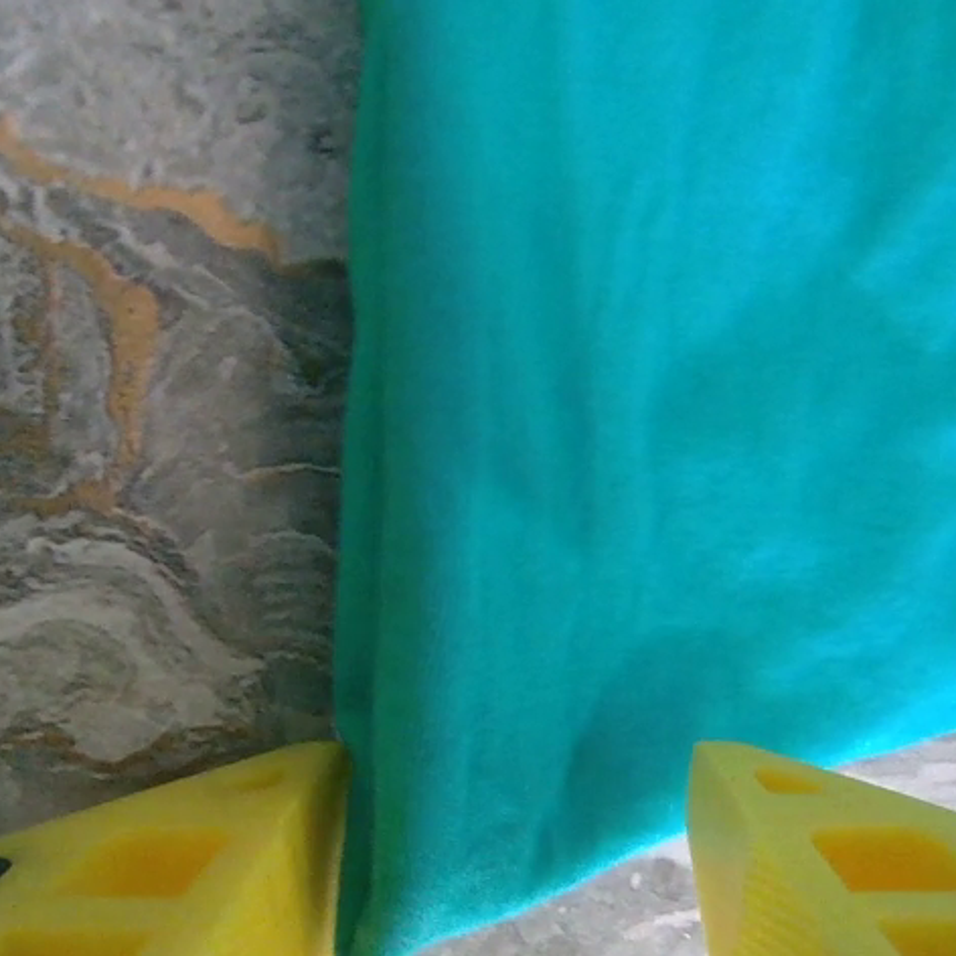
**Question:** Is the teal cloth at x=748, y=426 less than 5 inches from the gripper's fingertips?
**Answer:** yes

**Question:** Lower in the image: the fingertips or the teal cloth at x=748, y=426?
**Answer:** the fingertips

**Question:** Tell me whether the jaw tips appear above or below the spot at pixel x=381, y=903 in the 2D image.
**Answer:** above

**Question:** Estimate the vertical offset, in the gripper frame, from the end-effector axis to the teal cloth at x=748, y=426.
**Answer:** up by 1.3 inches

